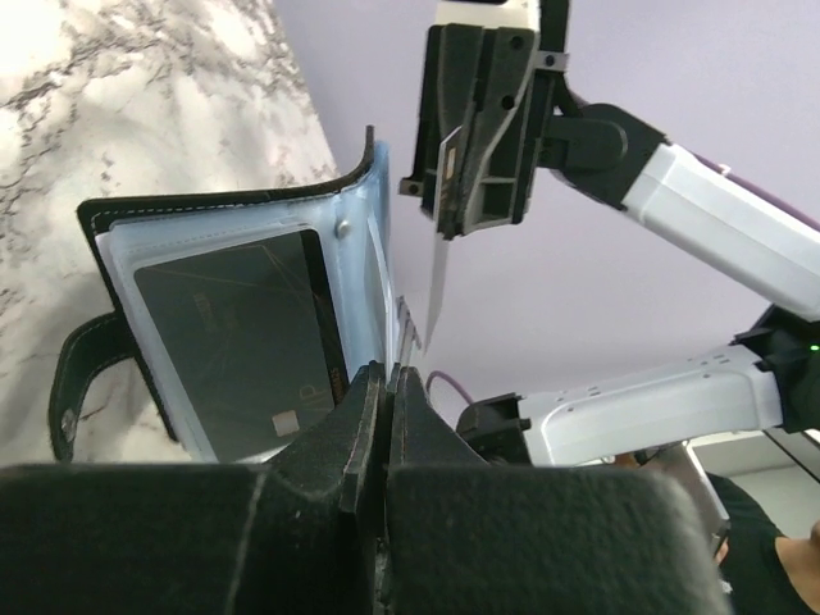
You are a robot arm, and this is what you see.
How far ahead of the fingertips, along the gripper's axis, is the black card holder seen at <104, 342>?
Answer: 0.040 metres
Along the line the hand is pointing, how far ahead of the fingertips does the dark card seen at <251, 295> lie?
Answer: 0.029 metres
How far is the black card holder displaced sideways from the gripper fingers?
Answer: 0.119 metres to the left
You're trying to reach the dark card seen at <251, 295>. Move left or right?
Answer: Left
